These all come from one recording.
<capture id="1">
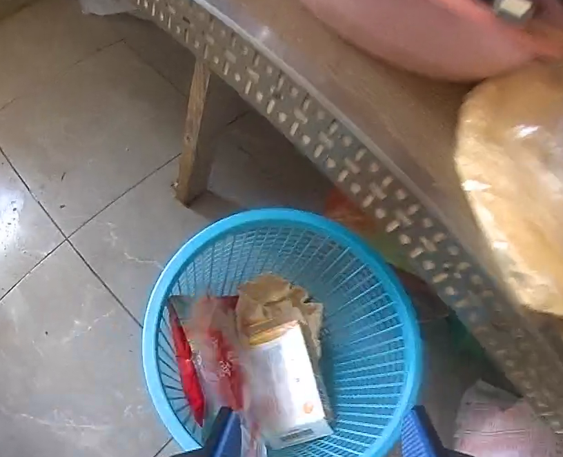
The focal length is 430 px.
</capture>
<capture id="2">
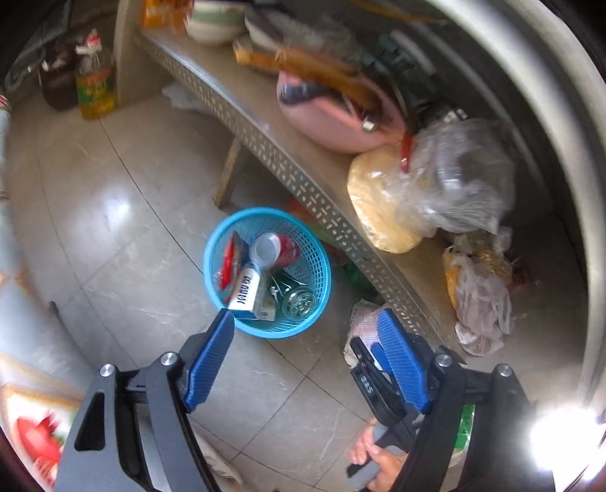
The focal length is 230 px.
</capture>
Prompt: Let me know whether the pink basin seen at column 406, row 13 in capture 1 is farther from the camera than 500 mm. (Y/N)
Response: N

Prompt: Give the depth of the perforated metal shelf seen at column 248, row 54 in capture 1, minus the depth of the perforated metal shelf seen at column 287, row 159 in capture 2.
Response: -53 mm

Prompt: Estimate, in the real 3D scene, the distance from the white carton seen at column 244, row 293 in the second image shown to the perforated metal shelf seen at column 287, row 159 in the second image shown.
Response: Around 236 mm

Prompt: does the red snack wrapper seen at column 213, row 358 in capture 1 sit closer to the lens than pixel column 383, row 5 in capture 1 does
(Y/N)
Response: N

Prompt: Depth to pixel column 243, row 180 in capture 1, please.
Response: Around 649 mm

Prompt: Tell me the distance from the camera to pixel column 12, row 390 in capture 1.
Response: Around 434 mm

